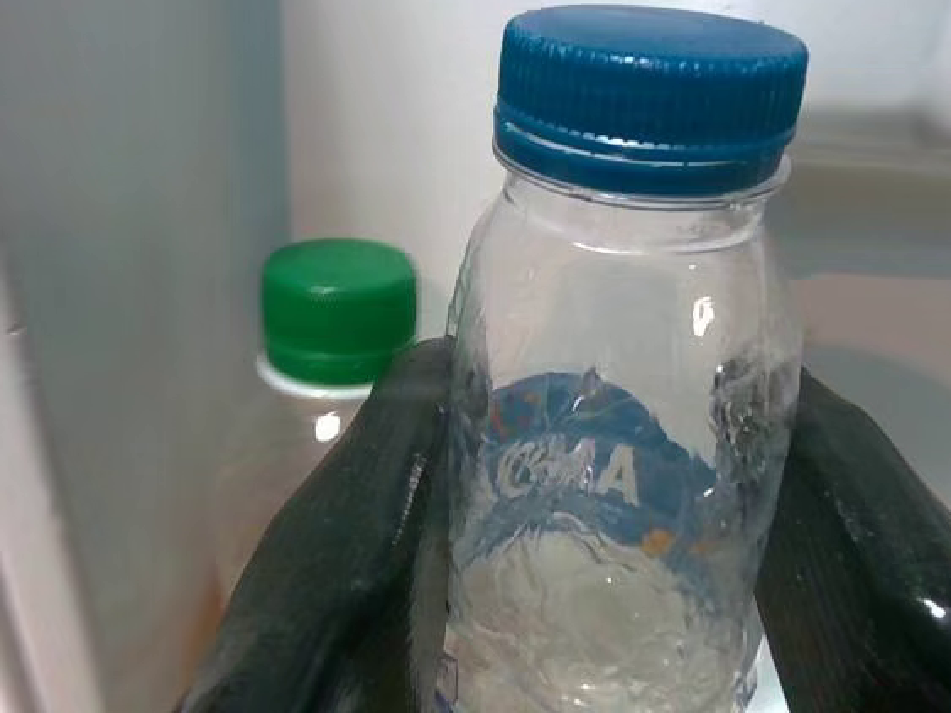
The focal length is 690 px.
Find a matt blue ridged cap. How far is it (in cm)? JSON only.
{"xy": [629, 100], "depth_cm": 5.8}
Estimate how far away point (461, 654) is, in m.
0.083
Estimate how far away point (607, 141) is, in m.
0.060
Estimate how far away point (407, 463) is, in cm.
6.7
